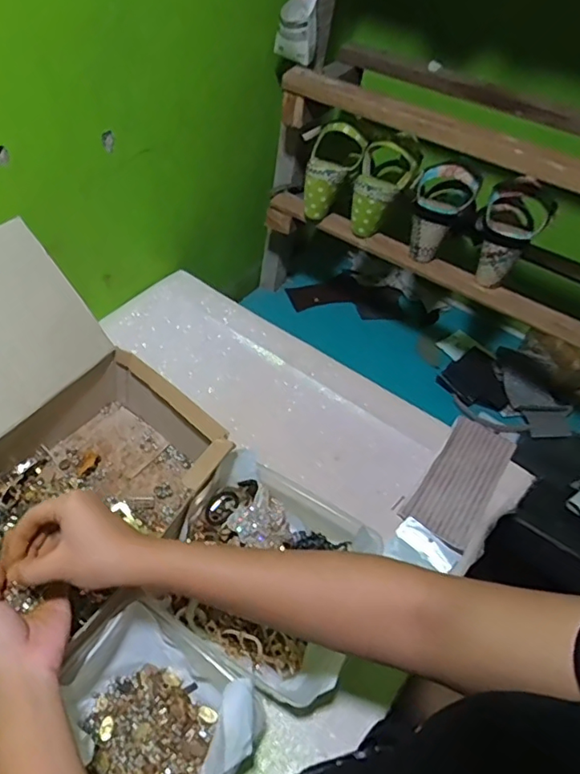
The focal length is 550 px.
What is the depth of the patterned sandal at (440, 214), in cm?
79.7
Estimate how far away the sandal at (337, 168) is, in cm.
85.5
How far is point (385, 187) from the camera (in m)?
0.796
